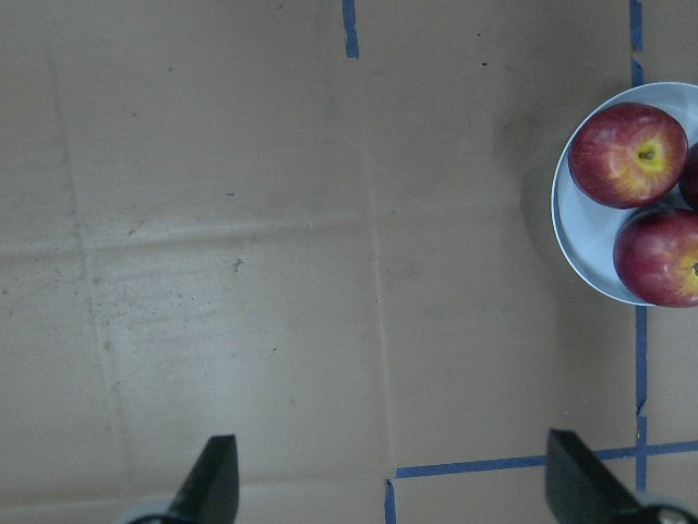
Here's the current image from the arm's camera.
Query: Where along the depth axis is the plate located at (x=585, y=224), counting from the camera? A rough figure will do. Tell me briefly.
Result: The plate sits about 17 inches away.
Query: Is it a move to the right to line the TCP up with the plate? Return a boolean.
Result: True
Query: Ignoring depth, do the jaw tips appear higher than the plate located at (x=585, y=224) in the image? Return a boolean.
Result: False.
